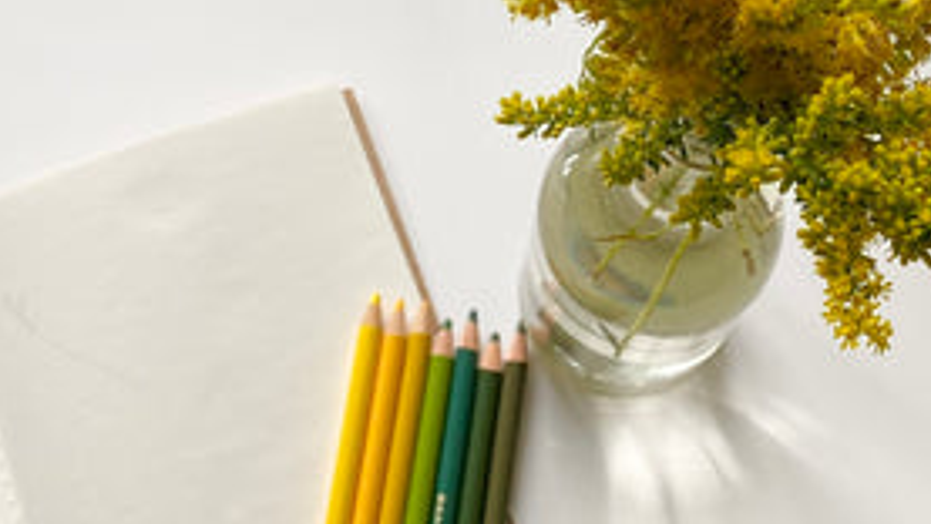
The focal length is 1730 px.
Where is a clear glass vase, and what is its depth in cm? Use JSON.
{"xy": [636, 270], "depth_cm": 48.8}
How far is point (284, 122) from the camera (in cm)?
56.4
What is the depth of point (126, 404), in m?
0.536
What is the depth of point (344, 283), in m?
0.550
